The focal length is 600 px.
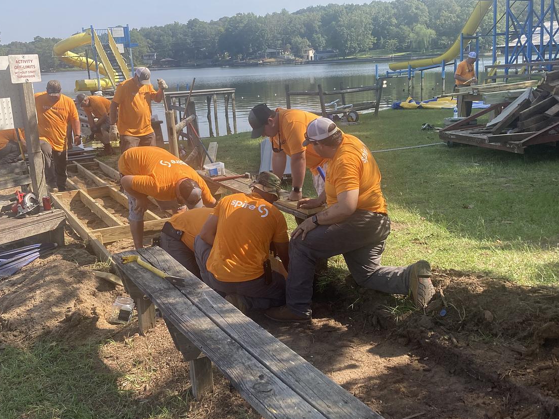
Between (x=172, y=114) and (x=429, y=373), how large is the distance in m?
7.26

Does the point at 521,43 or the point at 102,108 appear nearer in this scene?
the point at 102,108

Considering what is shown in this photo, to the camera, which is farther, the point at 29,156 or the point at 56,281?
the point at 29,156

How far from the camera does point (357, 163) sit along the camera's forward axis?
13.9 feet

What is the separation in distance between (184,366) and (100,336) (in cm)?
93

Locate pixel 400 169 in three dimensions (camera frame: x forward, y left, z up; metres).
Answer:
(9.78, -2.00, 0.66)

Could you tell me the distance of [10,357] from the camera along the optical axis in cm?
439

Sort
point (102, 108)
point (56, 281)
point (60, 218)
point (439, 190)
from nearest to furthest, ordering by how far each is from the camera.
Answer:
point (56, 281) < point (60, 218) < point (439, 190) < point (102, 108)

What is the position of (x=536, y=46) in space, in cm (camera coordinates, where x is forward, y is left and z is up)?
(3107, -1362, 866)

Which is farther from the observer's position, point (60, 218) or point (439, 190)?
point (439, 190)

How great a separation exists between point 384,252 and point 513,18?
27688mm

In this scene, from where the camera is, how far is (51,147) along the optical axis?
937cm

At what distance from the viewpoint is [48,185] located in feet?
31.9

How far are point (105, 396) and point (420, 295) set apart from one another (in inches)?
87.3

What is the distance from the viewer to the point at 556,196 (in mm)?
7066

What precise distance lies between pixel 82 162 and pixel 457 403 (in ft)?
34.3

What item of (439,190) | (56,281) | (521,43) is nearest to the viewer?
(56,281)

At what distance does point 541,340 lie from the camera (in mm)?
3532

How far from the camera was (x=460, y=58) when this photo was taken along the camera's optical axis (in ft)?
115

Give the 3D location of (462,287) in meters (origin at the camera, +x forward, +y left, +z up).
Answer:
(4.34, -1.34, -0.58)

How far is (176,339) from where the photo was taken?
3.45m

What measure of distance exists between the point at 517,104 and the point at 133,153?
7388 millimetres

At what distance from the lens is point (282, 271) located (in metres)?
5.01
